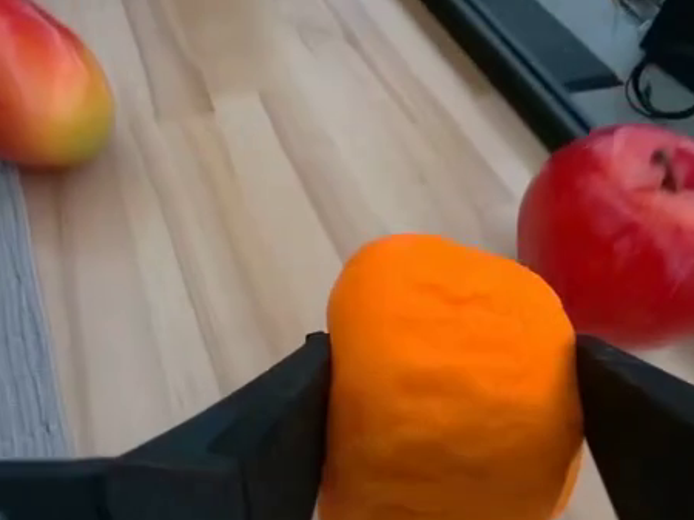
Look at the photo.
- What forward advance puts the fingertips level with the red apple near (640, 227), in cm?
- around 4.9 centimetres
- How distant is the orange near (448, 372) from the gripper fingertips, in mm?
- around 21 millimetres
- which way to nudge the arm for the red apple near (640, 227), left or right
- right
